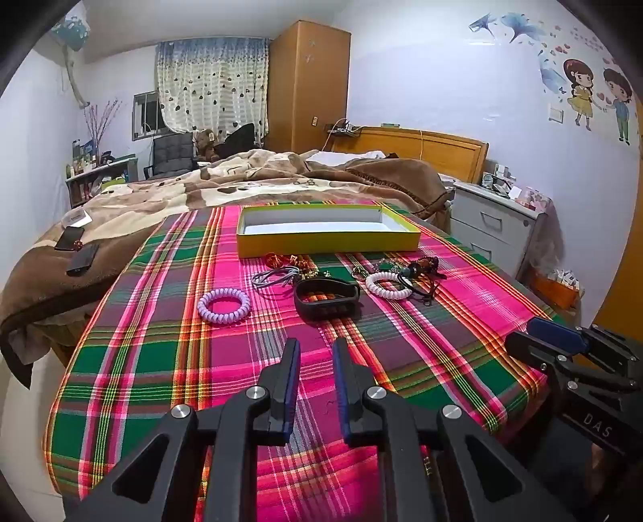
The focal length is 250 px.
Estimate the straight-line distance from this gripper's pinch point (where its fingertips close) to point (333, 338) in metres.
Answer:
0.08

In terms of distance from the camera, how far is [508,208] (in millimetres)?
726

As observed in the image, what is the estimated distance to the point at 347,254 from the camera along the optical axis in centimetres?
35.6

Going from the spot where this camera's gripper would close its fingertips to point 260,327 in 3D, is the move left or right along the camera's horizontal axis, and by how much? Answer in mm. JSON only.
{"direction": "left", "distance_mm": 52}

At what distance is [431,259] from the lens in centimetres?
30.6

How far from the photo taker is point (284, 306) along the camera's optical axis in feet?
0.80

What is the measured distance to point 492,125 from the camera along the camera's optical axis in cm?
95.0

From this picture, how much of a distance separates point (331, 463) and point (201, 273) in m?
0.26

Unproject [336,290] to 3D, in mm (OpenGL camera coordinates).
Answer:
(19, -10, -263)

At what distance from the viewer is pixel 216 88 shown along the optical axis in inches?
74.78

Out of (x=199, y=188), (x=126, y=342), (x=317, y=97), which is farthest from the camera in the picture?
(x=317, y=97)

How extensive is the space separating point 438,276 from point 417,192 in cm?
79.6

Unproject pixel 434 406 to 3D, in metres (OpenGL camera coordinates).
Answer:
(0.084, -0.091, -0.148)

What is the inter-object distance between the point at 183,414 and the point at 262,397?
0.090 ft

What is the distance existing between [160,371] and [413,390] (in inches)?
7.71

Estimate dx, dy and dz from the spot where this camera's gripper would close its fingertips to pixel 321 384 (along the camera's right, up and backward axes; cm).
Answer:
(0.2, -4.0, -3.6)

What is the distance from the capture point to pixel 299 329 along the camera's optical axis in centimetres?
21.7

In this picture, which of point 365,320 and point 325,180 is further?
point 325,180

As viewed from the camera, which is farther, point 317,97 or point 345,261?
point 317,97

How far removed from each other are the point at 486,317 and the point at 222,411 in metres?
0.28

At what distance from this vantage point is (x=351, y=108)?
6.319 ft

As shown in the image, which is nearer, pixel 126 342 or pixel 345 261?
pixel 126 342

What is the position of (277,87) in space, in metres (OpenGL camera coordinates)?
(-0.414, 1.962, -1.916)

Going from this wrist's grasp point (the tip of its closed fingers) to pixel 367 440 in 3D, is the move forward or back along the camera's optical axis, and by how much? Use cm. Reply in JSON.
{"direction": "back", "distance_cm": 6.5}

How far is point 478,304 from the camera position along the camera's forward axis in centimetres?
26.1

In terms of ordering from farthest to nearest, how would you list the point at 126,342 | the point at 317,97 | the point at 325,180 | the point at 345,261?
the point at 317,97, the point at 325,180, the point at 345,261, the point at 126,342

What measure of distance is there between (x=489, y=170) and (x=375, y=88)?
1.24 meters
